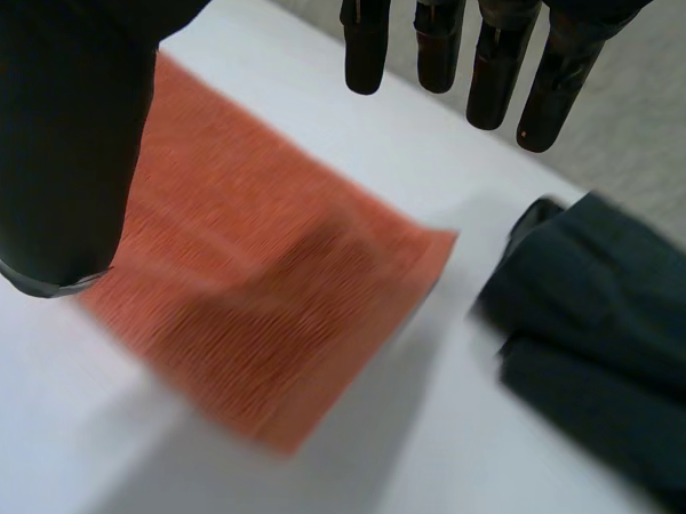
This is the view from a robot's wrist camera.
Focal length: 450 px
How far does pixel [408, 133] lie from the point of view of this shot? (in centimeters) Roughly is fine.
48 cm
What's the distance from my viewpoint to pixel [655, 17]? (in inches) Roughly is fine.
19 in
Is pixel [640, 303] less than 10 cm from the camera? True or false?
false
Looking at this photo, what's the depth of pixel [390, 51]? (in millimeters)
627 mm
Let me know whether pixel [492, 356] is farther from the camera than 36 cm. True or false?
false
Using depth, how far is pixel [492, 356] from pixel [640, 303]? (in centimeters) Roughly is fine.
8 cm
